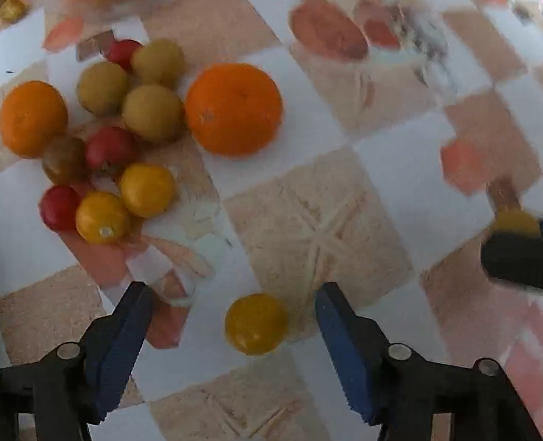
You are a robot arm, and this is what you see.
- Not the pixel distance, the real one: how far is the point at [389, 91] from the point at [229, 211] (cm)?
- About 10.4 centimeters
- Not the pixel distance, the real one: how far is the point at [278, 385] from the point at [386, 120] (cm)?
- About 13.0 centimeters
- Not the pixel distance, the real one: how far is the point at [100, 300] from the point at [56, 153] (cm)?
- About 6.6 centimeters
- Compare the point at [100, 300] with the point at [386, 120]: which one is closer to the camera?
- The point at [100, 300]
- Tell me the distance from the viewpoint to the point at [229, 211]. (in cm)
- About 13.3 centimeters
